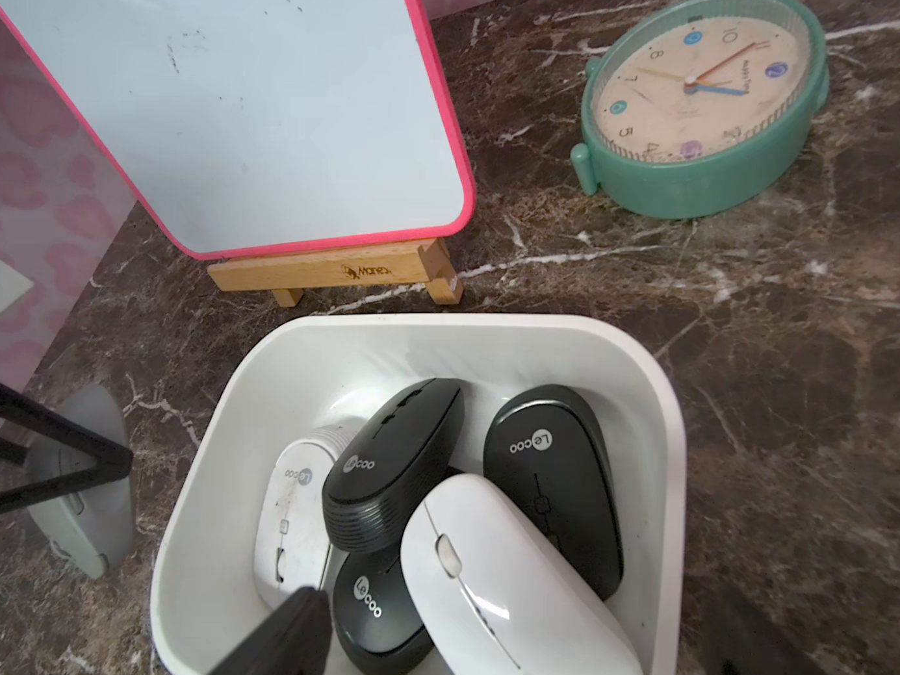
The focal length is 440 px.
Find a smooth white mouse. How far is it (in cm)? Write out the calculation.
Location: (532, 644)
Endpoints: (453, 673), (572, 568)
Span in the image = √((572 - 453)² + (673 - 568)²) = 159 px
True span ≈ 5.8 cm
Depth = focal length × true span / span in the image = 440 × 5.8 / 159 = 16.1 cm
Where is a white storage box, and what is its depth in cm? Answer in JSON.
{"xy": [328, 366], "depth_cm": 27.1}
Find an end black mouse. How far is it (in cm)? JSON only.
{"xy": [393, 463], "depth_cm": 20.5}
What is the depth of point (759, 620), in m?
0.079
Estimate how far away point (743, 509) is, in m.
0.190
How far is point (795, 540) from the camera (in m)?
0.178
